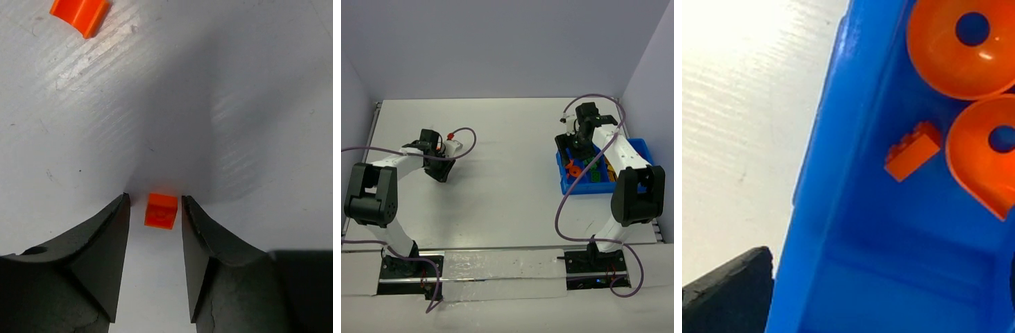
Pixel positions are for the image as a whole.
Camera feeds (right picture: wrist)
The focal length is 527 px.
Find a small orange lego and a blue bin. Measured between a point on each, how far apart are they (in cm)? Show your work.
Small orange lego: at (912, 150), depth ≈ 22.0 cm
Blue bin: at (820, 212), depth ≈ 16.3 cm
Offset in the image plane ≈ 3.8 cm
Depth offset = 22.0 − 16.3 = 5.7 cm
Distance = √(offset in the image plane² + depth offset²) = √(3.8² + 5.7²) = 6.9 cm
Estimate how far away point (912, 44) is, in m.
0.193
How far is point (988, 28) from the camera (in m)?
0.199
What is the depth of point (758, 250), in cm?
14.2
